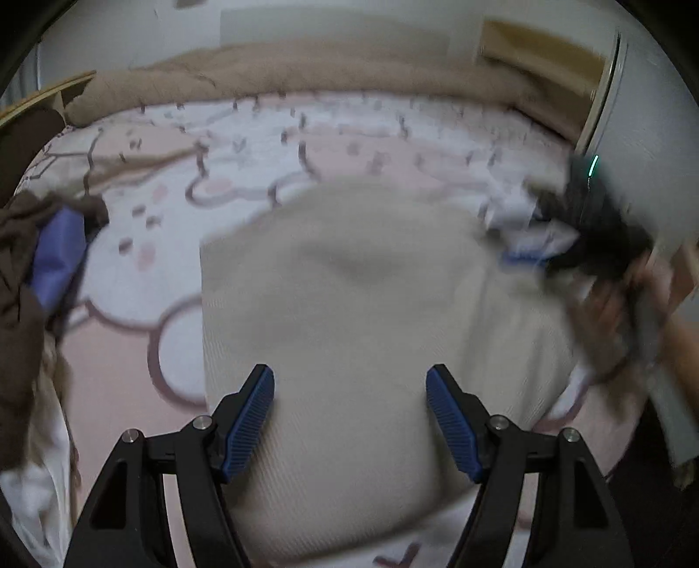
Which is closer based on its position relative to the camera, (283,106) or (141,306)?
(141,306)

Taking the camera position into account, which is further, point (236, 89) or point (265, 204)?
point (236, 89)

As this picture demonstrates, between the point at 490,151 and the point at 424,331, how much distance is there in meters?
0.491

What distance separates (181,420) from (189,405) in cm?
1.3

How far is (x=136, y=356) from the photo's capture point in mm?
167

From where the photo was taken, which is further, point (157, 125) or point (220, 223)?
point (157, 125)

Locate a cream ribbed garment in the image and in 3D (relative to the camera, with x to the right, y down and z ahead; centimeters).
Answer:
(350, 315), at (0.2, 1.0, 16.4)

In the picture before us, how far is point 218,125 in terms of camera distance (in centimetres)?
47.1

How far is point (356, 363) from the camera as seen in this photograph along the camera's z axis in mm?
146

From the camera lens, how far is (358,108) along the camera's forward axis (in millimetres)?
538

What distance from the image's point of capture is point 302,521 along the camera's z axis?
0.089 meters

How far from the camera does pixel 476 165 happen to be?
381 millimetres

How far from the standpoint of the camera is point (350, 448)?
115 millimetres

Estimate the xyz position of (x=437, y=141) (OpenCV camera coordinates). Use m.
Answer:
(0.172, -0.300, 0.429)

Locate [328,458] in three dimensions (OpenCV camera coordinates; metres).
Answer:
(-0.009, 0.075, 0.112)

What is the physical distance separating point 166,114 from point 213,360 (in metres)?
0.756

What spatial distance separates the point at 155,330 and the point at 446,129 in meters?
0.633

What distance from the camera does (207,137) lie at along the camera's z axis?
412mm

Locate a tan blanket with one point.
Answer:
[306, 66]
